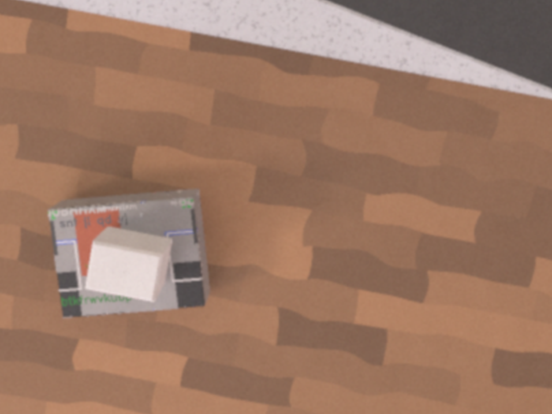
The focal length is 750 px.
- pixel (353, 0) or pixel (249, 385) nearer to camera
Answer in JSON.
- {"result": "pixel (249, 385)"}
- What's the camera depth reading for pixel (62, 252)? (Unit: mm) Answer in JSON.
- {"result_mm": 428}
- Where along the depth axis is the block at (129, 264), counting from the camera? (Unit: mm) Answer in JSON.
- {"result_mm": 393}
- Depth to the box at (135, 216), please. (Unit: mm) Answer in JSON.
- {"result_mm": 422}
- need distance pixel (60, 280) to the box at (135, 216)
(Unit: mm) Answer in JSON.
- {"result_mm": 58}
- How far does the camera sit from pixel (504, 75)? (Unit: mm) Answer in JSON.
- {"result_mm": 427}
- Can you tell how far pixel (286, 126) is from the camera? (Unit: mm) Answer in JSON.
- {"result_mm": 437}
- Please tell me the depth of pixel (496, 227) as seen from the camera. (Unit: mm) Answer in JSON.
- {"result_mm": 447}
